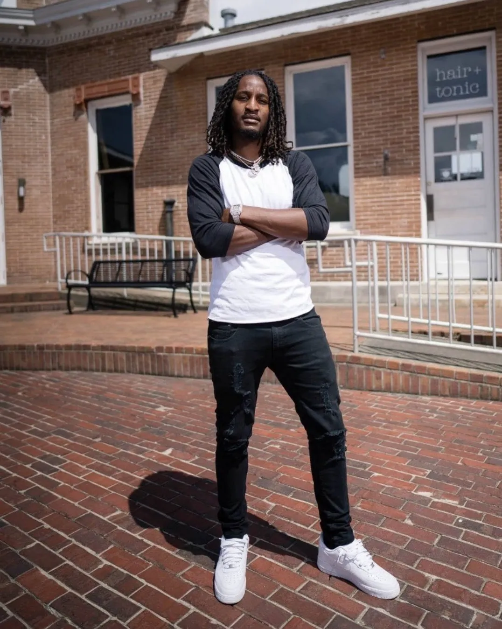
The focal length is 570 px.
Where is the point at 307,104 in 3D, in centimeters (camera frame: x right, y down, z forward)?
(97, -362, 985)

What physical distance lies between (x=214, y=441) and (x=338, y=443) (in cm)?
177

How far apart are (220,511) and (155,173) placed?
949cm

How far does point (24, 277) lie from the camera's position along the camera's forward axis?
11984 mm

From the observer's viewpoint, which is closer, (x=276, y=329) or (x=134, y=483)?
(x=276, y=329)

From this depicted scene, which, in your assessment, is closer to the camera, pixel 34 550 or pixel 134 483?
pixel 34 550

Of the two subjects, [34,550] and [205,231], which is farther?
[34,550]

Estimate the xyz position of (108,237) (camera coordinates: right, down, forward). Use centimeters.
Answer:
(-262, -142, 1048)

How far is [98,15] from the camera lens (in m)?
11.1

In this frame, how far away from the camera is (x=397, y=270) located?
8867mm

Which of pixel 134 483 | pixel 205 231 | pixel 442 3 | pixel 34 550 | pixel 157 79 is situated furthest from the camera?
pixel 157 79

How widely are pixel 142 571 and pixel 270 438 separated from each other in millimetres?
1659

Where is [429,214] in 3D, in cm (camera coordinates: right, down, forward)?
(287, -160, 918)

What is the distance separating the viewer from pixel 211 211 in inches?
80.6

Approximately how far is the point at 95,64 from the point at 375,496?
36.4 feet

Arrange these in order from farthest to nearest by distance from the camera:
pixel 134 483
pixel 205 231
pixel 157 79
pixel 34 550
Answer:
pixel 157 79
pixel 134 483
pixel 34 550
pixel 205 231

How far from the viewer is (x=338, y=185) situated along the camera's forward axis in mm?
9719

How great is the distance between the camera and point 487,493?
2891mm

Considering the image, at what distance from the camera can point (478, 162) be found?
8.90 meters

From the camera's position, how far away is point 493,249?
15.4 feet

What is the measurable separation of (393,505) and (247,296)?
1.43 meters

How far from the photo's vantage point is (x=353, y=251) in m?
4.94

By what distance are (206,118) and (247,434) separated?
9369 millimetres
